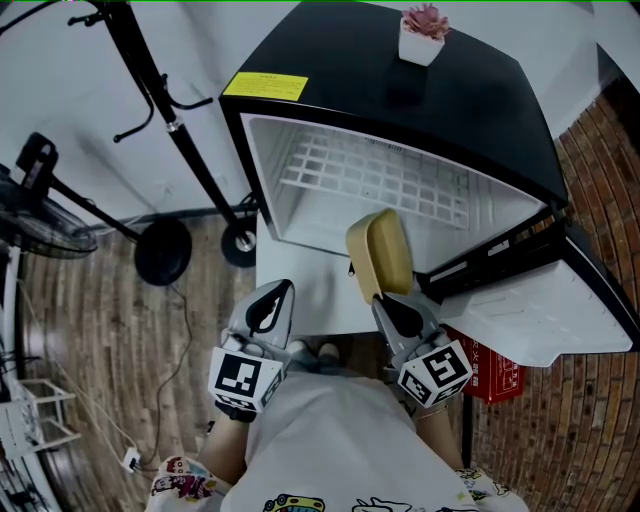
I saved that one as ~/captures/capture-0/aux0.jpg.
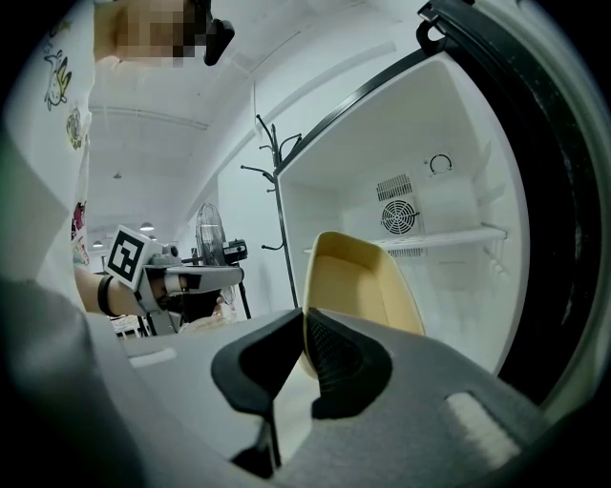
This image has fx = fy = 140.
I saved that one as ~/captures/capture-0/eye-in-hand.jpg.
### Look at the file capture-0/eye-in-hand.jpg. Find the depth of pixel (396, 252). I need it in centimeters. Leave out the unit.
32.7

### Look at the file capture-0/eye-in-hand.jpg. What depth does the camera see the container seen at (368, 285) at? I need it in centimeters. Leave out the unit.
16.8

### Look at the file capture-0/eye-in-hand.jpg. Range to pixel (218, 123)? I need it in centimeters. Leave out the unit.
140.3

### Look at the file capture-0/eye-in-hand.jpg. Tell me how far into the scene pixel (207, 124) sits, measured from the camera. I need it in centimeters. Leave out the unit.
143.1

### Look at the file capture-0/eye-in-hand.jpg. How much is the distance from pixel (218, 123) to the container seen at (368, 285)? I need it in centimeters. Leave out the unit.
237.4

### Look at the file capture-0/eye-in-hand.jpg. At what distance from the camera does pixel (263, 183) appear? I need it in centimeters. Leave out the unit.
104.3

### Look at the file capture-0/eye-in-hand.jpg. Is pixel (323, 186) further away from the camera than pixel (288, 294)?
No

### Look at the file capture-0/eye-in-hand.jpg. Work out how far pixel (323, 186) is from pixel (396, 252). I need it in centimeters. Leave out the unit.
26.8

